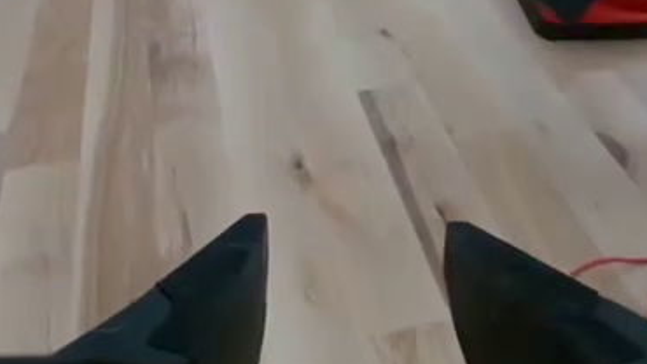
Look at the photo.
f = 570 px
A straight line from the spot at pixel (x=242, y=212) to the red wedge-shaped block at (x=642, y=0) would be 319 mm long.
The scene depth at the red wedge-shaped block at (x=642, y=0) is 398 mm.
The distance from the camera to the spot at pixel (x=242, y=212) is 312 mm.
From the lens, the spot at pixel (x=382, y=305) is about 277 mm away.
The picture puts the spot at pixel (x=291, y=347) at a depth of 264 mm.
